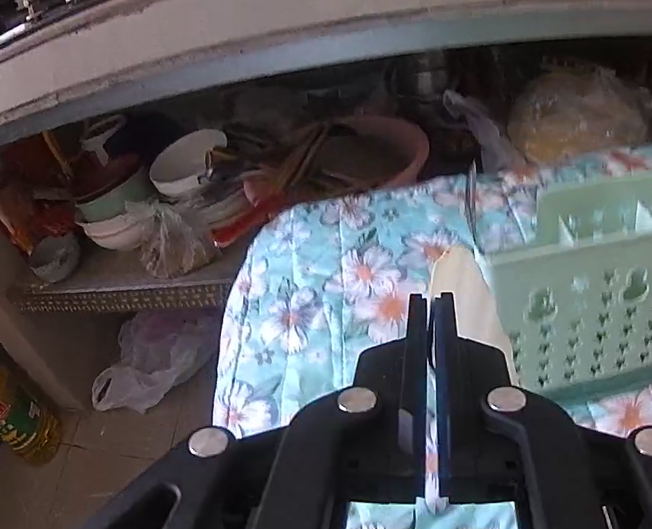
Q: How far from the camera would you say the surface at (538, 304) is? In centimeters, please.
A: 24.0
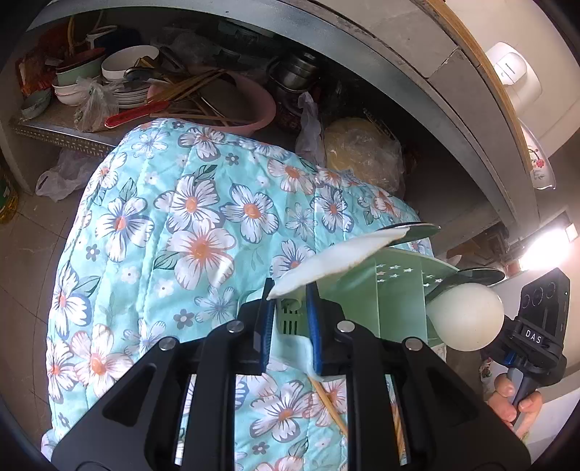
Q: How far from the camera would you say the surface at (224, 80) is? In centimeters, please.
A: 40.1
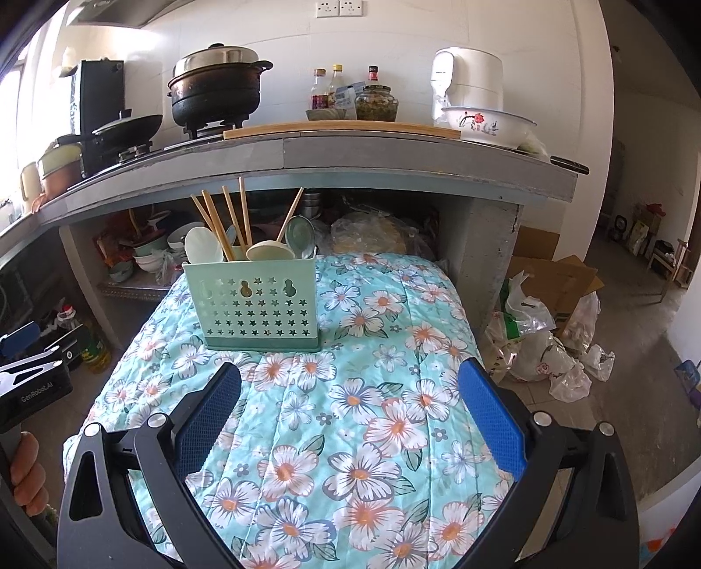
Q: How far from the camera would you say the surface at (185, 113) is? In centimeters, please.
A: 49.9
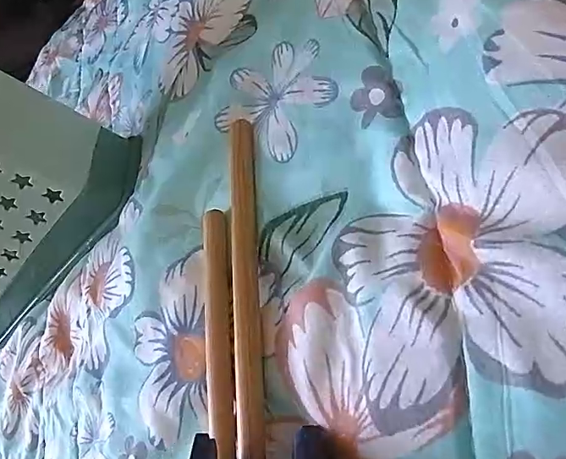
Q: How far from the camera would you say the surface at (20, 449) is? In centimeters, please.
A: 24.5
